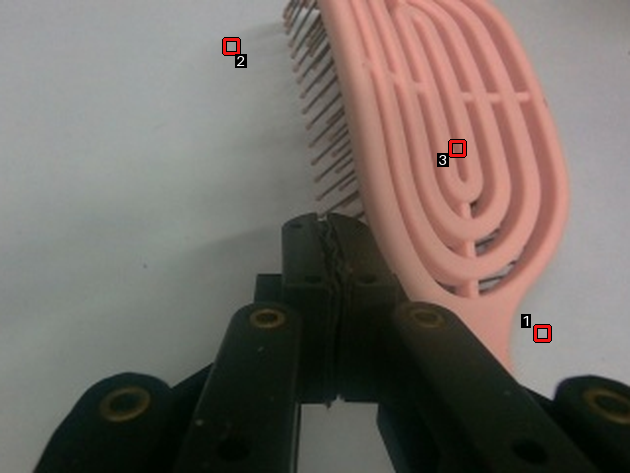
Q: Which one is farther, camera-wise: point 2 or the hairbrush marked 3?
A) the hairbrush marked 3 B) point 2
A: B
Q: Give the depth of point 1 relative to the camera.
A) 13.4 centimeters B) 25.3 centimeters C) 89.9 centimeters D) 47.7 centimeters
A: A
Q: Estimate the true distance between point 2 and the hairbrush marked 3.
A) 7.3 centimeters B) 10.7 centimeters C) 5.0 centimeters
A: B
